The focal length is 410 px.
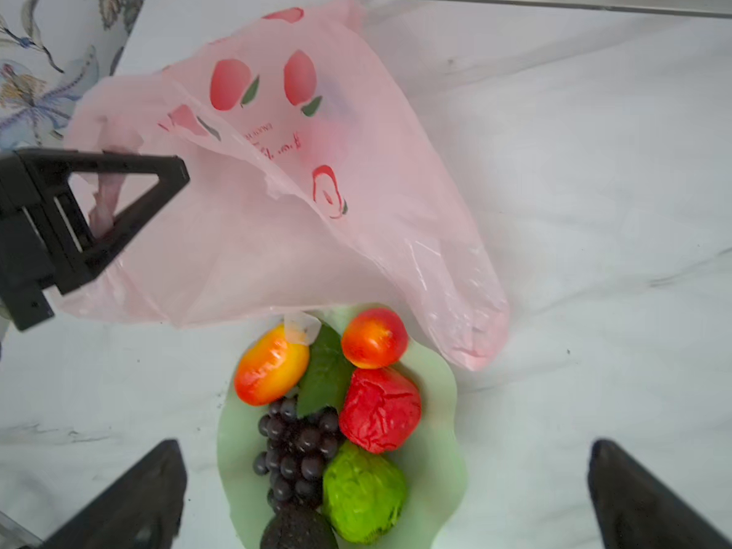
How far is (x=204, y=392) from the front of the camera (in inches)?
19.19

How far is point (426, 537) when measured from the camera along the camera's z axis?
0.339 meters

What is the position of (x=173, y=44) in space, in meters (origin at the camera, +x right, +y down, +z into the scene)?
(-0.284, -0.320, 0.591)

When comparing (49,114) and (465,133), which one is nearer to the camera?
(465,133)

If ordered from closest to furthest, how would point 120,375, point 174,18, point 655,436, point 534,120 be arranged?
point 655,436 < point 534,120 < point 120,375 < point 174,18

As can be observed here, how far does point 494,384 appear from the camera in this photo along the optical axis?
1.304 feet

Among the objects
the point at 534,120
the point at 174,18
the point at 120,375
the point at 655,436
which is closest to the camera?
the point at 655,436

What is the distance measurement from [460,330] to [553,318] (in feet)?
0.324

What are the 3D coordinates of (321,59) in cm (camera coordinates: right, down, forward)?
(-4.5, -20.1, 39.3)

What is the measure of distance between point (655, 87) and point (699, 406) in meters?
0.283

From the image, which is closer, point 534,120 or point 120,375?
point 534,120

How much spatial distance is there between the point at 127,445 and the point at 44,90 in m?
0.481

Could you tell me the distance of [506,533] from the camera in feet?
1.244

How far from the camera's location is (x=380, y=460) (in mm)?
369

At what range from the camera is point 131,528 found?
8.4 cm

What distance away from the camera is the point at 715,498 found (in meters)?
0.338

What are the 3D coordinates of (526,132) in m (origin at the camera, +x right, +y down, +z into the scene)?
(0.171, -0.143, 0.421)

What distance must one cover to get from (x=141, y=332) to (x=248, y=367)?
9.25 inches

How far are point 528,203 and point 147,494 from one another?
399mm

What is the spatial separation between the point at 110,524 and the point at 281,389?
30.1 centimetres

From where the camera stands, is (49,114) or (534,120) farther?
(49,114)

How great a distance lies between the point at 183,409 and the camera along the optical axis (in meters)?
0.492

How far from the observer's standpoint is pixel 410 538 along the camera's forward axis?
35.2 cm
